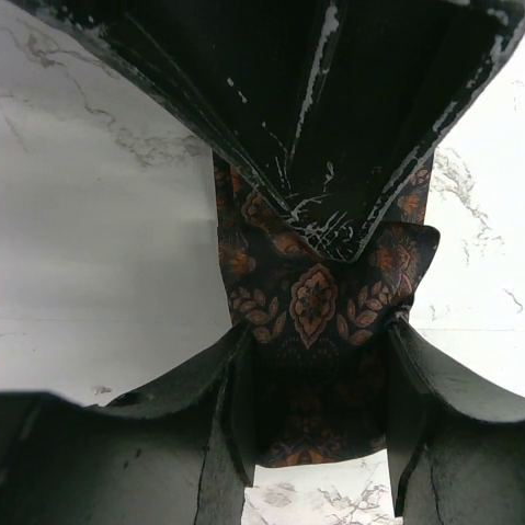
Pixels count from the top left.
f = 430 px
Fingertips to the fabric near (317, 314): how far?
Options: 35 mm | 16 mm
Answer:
35 mm
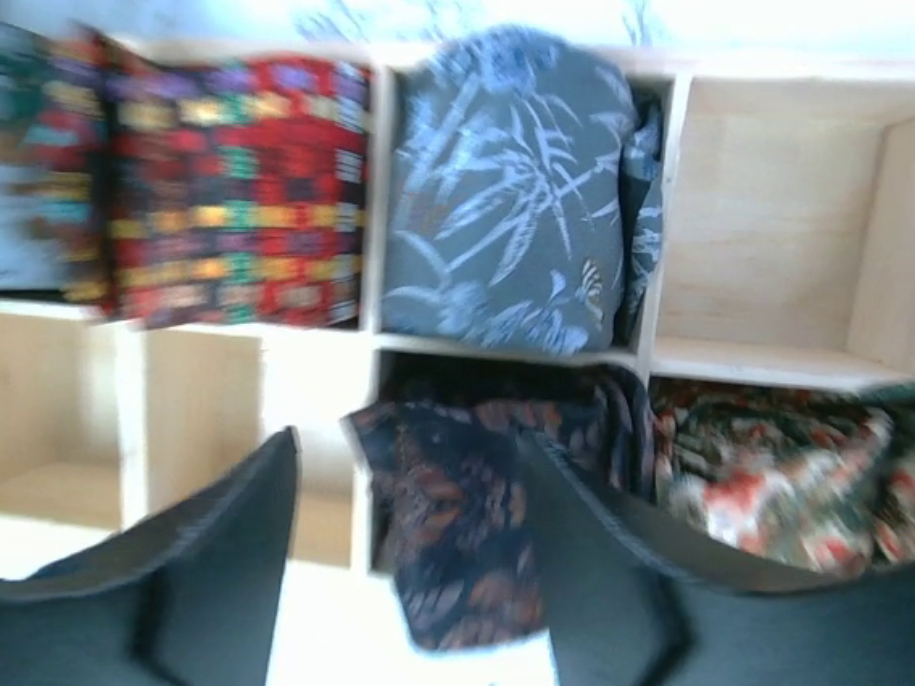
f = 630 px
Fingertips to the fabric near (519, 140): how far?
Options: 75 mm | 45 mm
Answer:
75 mm
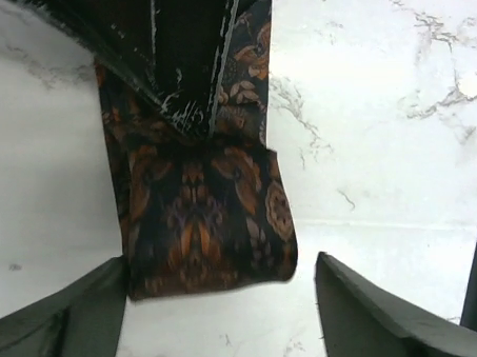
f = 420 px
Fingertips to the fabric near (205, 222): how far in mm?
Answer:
18 mm
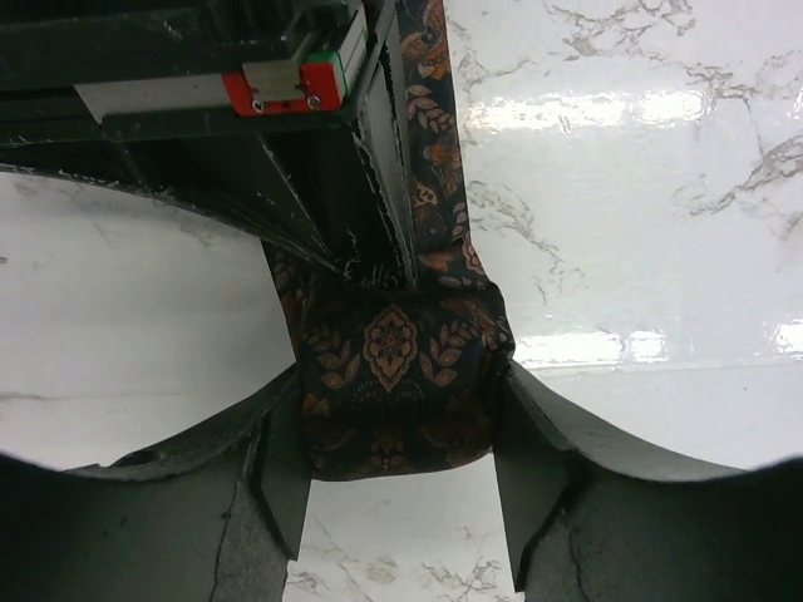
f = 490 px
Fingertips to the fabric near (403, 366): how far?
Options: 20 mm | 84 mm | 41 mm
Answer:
20 mm
